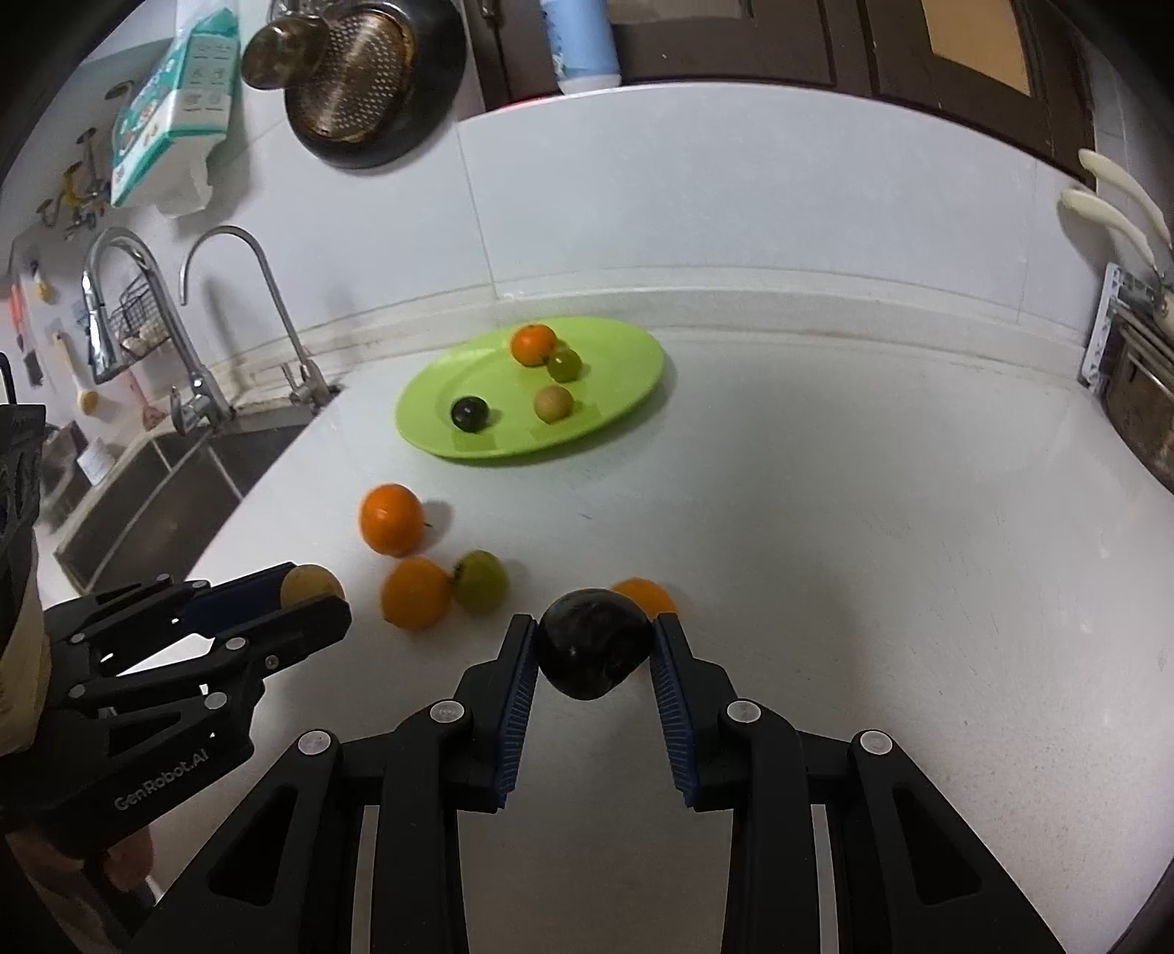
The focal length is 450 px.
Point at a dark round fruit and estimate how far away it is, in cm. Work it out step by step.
Pixel: (593, 637)
Edges: (548, 678), (631, 601)
Apparent span = √((631 − 548)² + (678 − 601)²) = 113 px
Physical span ≈ 2.8 cm
Depth = focal length × physical span / apparent span = 450 × 2.8 / 113 = 11.2 cm
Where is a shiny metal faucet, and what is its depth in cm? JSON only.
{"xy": [210, 402], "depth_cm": 49.6}
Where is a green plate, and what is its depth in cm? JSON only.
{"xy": [621, 356], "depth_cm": 36.0}
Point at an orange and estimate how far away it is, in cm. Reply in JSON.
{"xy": [389, 514], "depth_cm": 22.7}
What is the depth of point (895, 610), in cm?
17.5
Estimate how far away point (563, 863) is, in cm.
12.4
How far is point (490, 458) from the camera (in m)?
0.30
